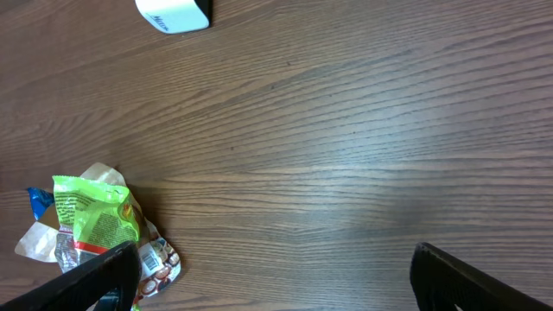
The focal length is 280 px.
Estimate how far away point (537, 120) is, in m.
0.265
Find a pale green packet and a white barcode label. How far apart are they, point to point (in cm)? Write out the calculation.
Pale green packet: at (95, 211), depth ≈ 34.4 cm
White barcode label: at (152, 263), depth ≈ 37.9 cm
Difference across the image ≈ 9.6 cm
Depth difference = 37.9 - 34.4 = 3.5 cm
Straight-line distance = √(difference across the image² + depth difference²) = √(9.6² + 3.5²) = 10.2 cm
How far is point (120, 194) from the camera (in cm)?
36.1
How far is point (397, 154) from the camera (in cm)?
30.6
